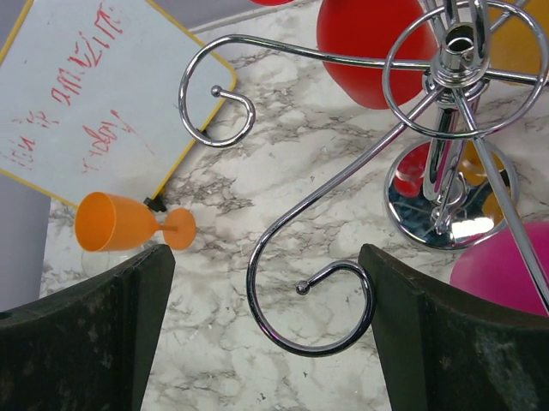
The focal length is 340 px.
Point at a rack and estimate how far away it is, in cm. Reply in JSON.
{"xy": [458, 73], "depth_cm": 17.5}
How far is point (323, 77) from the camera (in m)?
0.507
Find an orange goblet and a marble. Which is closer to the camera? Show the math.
Orange goblet: pixel (118, 216), depth: about 43.6 cm
Marble: pixel (216, 363), depth: about 53.2 cm
Comparison: 43.6 < 53.2
Closer to the camera: orange goblet
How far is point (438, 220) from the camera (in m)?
0.395
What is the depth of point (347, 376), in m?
0.441
